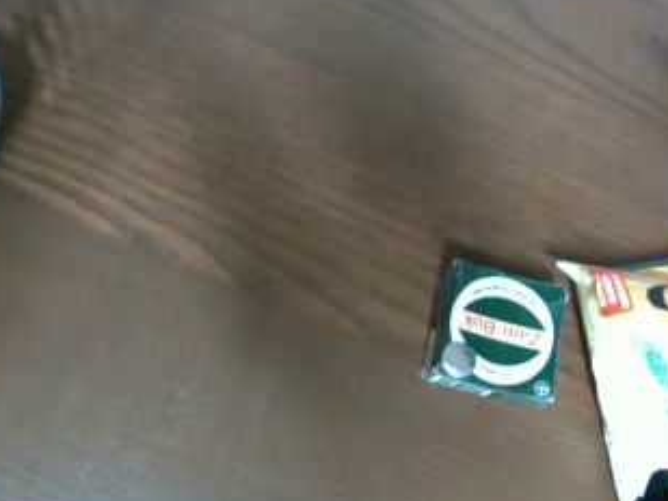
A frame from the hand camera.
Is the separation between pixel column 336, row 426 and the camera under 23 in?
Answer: yes
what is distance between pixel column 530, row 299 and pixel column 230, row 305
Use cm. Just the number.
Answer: 15.7
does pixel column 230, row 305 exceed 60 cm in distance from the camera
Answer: no
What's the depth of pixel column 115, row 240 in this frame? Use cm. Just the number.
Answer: 36.9
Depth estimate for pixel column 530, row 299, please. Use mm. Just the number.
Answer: 371
